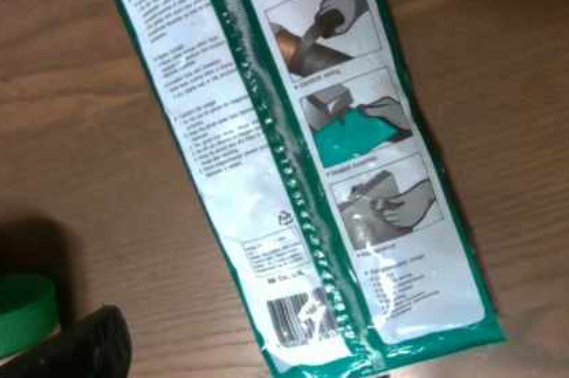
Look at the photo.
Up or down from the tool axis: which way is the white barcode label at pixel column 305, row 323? down
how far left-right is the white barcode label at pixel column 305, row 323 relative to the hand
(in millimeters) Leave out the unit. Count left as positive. 21
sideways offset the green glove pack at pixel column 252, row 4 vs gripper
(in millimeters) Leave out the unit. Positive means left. 46
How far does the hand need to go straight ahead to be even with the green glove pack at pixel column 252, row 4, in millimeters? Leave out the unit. 168
